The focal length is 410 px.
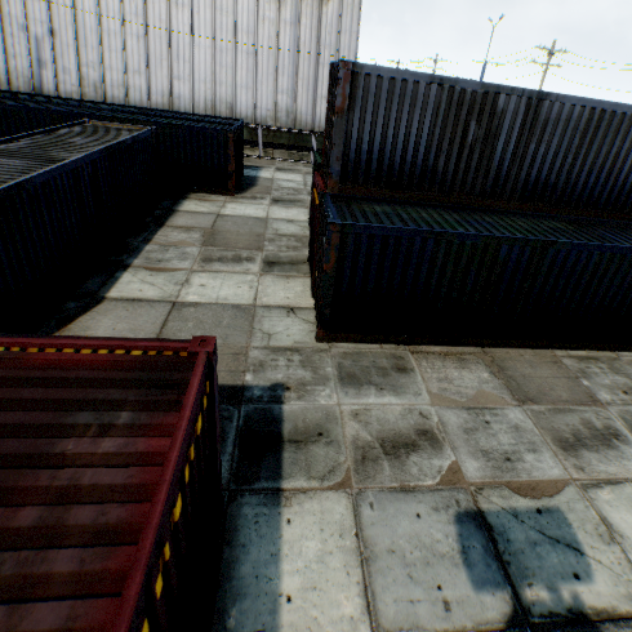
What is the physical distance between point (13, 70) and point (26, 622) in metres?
37.1

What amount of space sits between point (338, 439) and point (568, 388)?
5.80 m

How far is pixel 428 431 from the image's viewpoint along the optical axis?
305 inches

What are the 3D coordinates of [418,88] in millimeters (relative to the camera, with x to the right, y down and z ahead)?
(2482, -5454, 9684)

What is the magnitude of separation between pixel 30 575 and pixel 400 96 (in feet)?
34.8

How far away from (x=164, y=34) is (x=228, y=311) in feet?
89.6

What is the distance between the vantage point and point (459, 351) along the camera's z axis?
1023 centimetres

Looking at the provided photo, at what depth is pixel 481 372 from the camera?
31.3 feet

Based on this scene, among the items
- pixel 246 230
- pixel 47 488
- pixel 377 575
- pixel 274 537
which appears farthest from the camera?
pixel 246 230

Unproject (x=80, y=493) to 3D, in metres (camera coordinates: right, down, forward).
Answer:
(-1.62, 1.23, 3.03)

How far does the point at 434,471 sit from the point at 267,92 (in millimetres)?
30613

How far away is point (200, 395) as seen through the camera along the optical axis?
4.01 m

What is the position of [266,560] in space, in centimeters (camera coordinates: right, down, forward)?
(-63, 322, 553)

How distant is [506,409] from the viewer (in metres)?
8.43

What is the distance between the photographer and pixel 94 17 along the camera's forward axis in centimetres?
2848

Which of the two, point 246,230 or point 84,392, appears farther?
point 246,230

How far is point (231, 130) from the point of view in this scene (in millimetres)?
19204

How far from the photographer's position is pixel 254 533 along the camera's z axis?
5844mm

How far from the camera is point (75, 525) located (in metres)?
2.81

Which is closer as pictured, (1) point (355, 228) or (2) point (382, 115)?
(1) point (355, 228)

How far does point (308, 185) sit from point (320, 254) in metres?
15.3

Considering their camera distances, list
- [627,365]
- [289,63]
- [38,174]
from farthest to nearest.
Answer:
1. [289,63]
2. [627,365]
3. [38,174]

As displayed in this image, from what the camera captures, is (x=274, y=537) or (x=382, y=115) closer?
(x=274, y=537)
